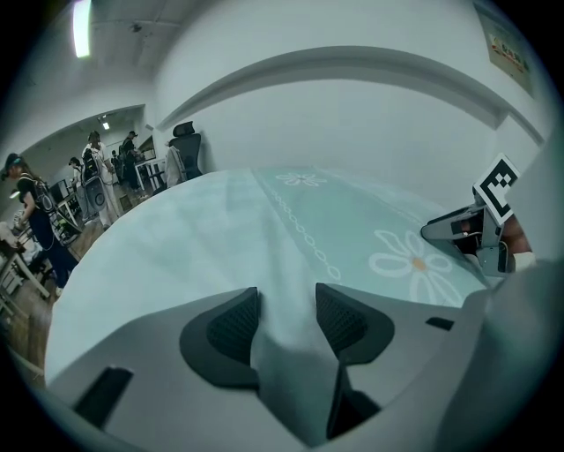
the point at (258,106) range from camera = 90.5 centimeters.
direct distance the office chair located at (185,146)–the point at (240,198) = 177.2 centimeters.
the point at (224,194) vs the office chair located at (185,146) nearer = The point at (224,194).
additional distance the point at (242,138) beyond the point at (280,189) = 81.7 centimeters.
